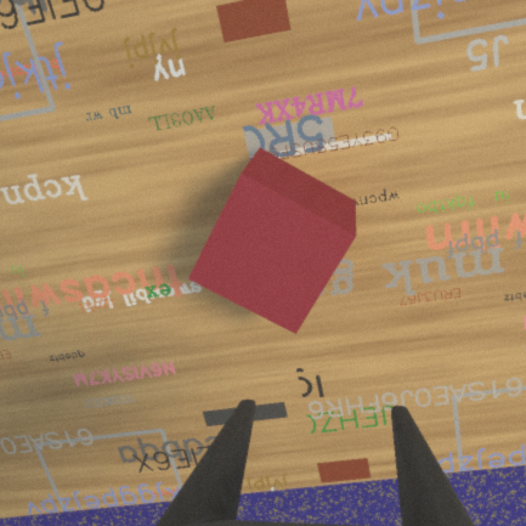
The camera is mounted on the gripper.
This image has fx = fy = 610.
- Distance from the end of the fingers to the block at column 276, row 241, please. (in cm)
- 11.1 cm
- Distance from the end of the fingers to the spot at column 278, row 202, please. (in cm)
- 11.3 cm
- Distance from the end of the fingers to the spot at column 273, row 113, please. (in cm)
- 17.4 cm
